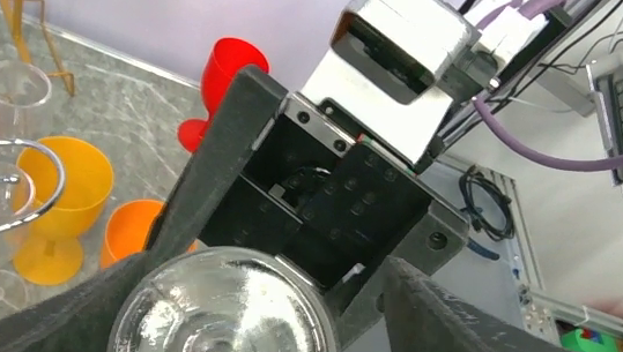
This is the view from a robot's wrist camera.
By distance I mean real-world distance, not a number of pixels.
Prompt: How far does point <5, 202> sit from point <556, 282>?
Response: 157.8 centimetres.

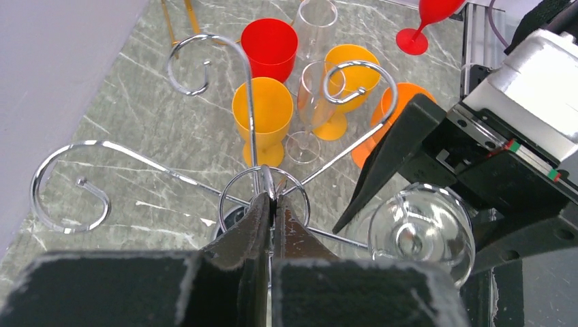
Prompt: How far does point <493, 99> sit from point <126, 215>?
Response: 51.6 centimetres.

